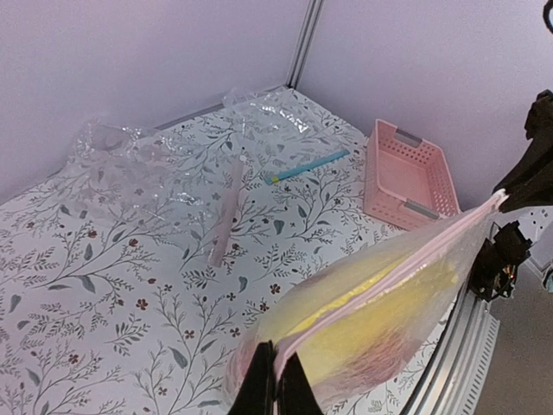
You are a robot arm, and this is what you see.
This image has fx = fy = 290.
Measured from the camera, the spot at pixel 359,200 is 61.1 centimeters away.
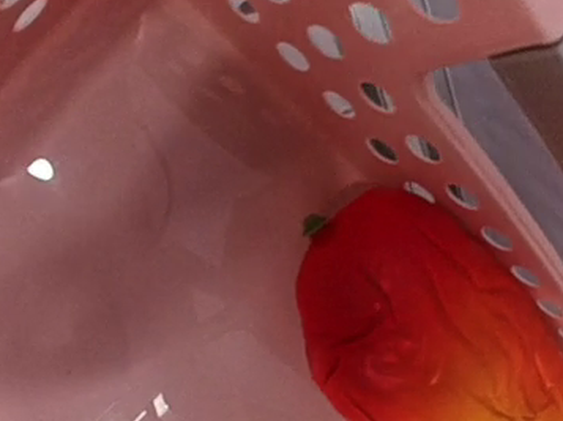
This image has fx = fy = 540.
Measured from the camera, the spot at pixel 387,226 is 10.8 centimeters away.
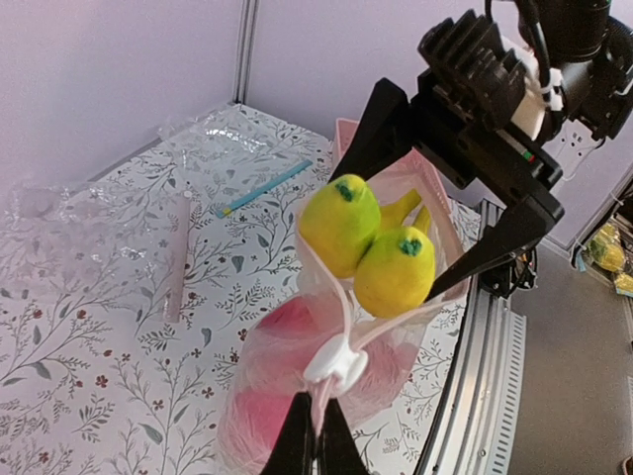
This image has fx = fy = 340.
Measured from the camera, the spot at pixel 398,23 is 63.7 centimeters away.
